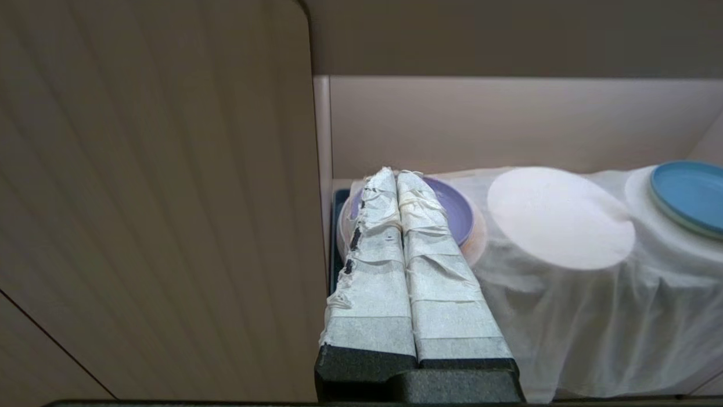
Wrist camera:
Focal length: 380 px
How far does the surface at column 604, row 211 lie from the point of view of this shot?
65.5 centimeters
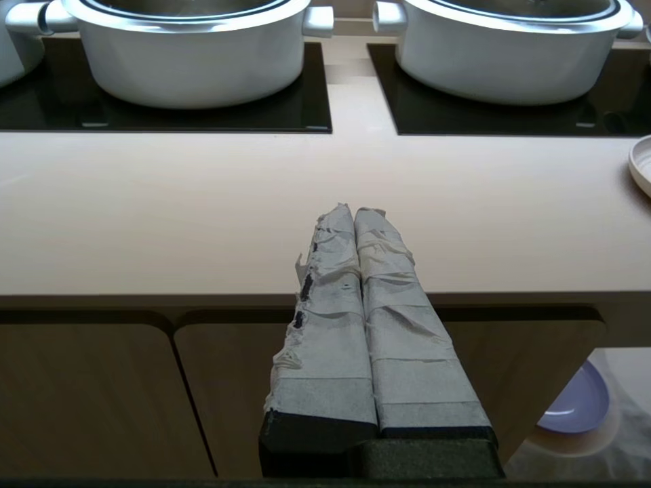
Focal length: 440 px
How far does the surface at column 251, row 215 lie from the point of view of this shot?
43.1 centimeters
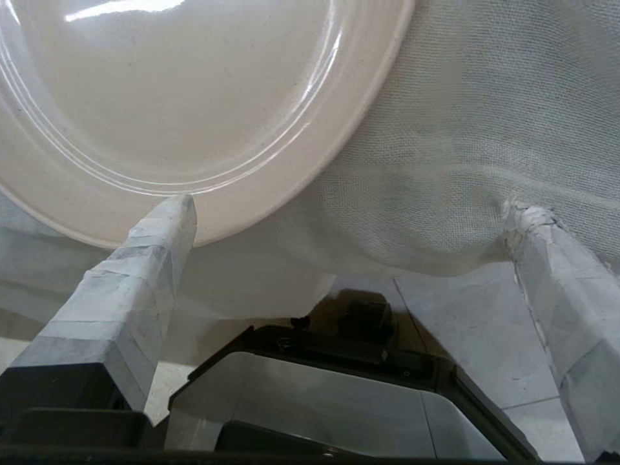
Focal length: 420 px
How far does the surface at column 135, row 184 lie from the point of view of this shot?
16.3 centimeters
